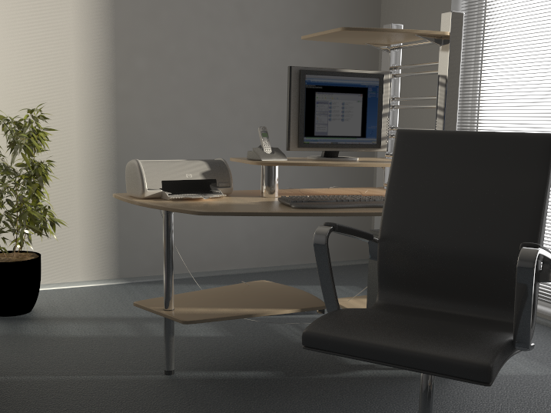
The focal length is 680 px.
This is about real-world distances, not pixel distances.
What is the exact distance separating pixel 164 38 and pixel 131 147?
726mm

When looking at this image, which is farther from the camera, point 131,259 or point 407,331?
point 131,259

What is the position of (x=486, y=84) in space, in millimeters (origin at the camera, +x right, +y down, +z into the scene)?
(1338, -770, 4347)

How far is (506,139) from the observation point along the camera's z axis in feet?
6.61

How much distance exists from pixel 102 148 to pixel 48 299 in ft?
3.27

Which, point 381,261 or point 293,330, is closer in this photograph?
point 381,261

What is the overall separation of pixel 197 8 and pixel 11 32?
116 centimetres

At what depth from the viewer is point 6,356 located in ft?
9.99

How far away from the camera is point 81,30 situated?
420cm

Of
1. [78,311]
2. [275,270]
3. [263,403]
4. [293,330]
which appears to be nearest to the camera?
[263,403]

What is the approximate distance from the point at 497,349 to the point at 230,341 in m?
1.92

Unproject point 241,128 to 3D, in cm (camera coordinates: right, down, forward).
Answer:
(-23, -53, 471)

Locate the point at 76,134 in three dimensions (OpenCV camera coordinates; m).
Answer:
(-1.23, -0.44, 4.26)

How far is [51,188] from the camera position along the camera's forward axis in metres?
4.23

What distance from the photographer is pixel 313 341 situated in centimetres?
172

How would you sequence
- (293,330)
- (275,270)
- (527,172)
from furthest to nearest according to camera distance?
(275,270) → (293,330) → (527,172)

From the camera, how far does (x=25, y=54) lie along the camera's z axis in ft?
13.4

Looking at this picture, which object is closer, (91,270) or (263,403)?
(263,403)

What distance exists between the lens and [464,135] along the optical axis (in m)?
2.08

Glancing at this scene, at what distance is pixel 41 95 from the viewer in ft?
13.6

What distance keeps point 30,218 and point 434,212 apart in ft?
8.10

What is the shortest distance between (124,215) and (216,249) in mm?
682

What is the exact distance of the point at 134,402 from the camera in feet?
8.41
